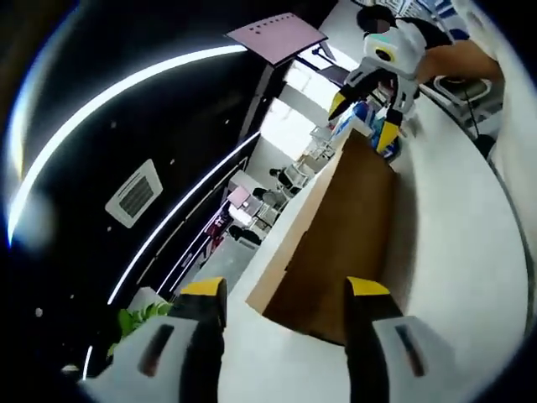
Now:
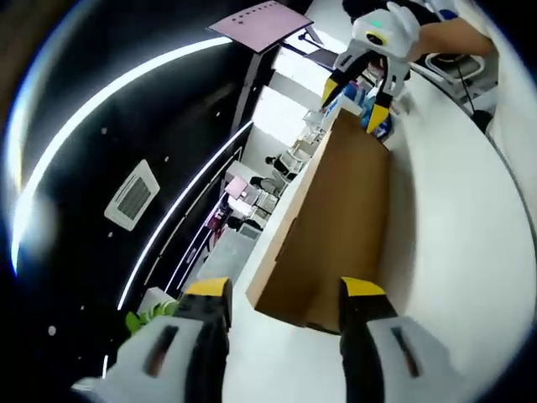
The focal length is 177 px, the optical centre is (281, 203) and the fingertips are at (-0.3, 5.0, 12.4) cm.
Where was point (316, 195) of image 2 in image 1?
[326, 211]
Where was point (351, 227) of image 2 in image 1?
[357, 241]
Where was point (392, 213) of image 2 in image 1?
[395, 231]
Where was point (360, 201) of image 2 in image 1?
[365, 218]
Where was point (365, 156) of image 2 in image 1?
[372, 176]
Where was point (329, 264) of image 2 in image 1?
[332, 276]
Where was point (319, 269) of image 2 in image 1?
[323, 280]
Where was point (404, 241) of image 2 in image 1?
[405, 254]
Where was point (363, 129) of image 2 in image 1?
[373, 149]
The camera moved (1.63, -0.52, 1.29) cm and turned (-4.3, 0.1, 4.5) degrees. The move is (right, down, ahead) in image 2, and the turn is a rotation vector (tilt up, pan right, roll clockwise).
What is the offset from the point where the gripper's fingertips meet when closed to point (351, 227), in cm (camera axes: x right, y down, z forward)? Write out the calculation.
Same point in image 1: (357, 241)
Lens distortion: small
With the camera's turn undone = (357, 241) rotated by (4.3, -0.1, -4.5) degrees = (358, 221)
Shift in x = 358 - 351 = 7 px, too small to triangulate
Depth by eye ≈ 16.1 cm
Right of the camera ≈ 6.9 cm
Down from the camera ≈ 2.3 cm
Offset = (right, down, depth) - fingertips = (6.9, 2.3, 16.1) - (-0.3, 5.0, 12.4) = (7.2, -2.7, 3.7) cm
Would closing now pinch that exact spot? no
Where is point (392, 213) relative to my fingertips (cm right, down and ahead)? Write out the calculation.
Same point in image 1: (395, 231)
Lens distortion: too large to triangulate
Depth by eye ≈ 19.1 cm
Right of the camera ≈ 14.0 cm
Down from the camera ≈ 1.2 cm
Offset = (right, down, depth) - fingertips = (14.0, 1.2, 19.1) - (-0.3, 5.0, 12.4) = (14.3, -3.8, 6.7) cm
Would closing now pinch that exact spot? no
